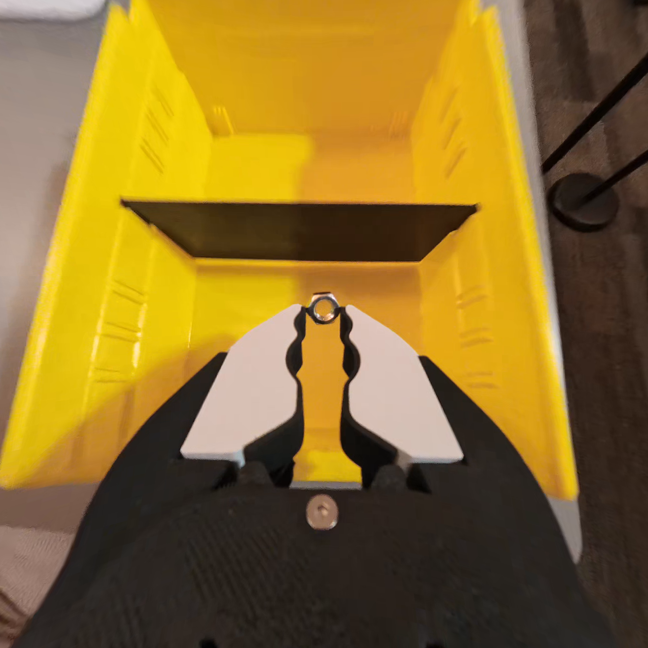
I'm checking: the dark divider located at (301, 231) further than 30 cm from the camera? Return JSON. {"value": false}
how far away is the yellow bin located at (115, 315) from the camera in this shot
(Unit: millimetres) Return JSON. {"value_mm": 147}
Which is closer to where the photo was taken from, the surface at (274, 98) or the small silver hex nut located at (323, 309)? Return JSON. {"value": "small silver hex nut located at (323, 309)"}
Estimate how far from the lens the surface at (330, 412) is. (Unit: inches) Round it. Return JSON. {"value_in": 8}
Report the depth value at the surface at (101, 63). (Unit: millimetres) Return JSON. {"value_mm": 145}
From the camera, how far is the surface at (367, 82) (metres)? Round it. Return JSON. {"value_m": 0.21}
